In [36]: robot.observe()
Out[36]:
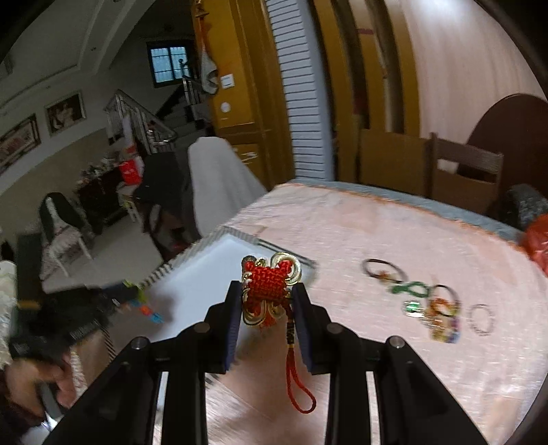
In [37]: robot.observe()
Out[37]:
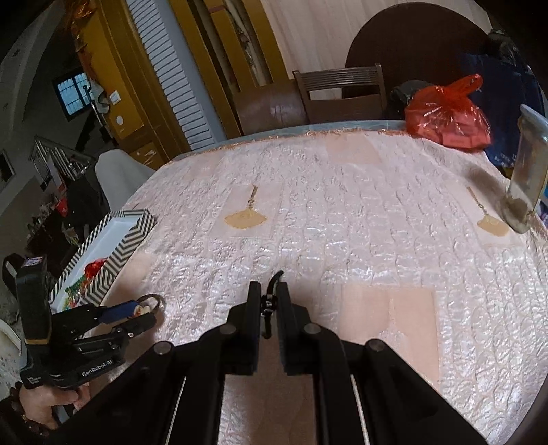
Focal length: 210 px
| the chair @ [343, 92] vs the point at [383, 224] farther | The chair @ [343, 92] |
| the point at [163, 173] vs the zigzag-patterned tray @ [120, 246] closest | The zigzag-patterned tray @ [120, 246] |
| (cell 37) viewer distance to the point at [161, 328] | 0.21m |
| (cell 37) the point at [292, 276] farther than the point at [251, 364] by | 0.16m |
